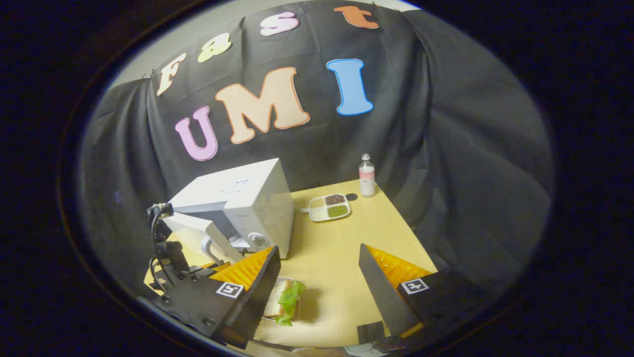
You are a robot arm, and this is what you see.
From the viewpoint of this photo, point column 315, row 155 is 699 mm away.
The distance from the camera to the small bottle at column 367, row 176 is 578 mm.
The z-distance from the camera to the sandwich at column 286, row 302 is 208 mm.
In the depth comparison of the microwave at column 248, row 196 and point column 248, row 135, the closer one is the microwave at column 248, row 196.
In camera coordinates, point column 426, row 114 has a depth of 573 mm.
